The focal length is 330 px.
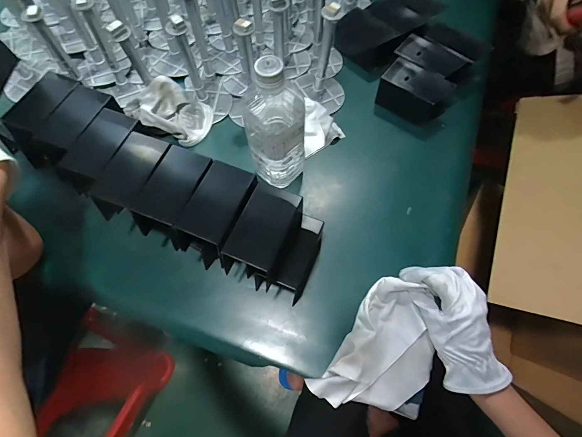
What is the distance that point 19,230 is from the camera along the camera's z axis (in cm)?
41.1

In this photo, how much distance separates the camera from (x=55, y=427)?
0.946m

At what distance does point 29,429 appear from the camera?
0.735 ft

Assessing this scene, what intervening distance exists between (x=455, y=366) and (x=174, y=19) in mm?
548

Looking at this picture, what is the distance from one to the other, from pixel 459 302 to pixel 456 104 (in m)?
0.327

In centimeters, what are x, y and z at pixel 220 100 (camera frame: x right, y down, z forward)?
(-12.3, -20.5, 56.4)

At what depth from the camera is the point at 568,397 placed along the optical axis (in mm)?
703

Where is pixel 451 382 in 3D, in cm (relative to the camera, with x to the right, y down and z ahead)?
(18.6, 18.9, 37.6)

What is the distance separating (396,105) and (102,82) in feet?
1.667

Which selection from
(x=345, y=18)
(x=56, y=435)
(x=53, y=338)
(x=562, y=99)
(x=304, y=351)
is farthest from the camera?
(x=56, y=435)

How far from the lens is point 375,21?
21.76 inches

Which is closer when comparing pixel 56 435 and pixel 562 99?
pixel 562 99

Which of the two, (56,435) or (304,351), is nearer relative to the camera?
(304,351)

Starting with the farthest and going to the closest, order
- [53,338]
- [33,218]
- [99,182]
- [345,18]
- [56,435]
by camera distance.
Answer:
1. [56,435]
2. [345,18]
3. [53,338]
4. [33,218]
5. [99,182]

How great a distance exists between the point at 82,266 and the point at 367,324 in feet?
1.282

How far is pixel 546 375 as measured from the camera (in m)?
0.720

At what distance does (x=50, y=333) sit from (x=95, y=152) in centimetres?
33.8

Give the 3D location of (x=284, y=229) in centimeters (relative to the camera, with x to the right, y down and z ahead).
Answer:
(-0.7, 1.3, 35.7)

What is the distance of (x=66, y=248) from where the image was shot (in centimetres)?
45.5

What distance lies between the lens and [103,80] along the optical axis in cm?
56.8

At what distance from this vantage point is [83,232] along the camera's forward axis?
18.17 inches

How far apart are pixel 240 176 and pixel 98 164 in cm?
16.6

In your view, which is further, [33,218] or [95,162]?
[33,218]
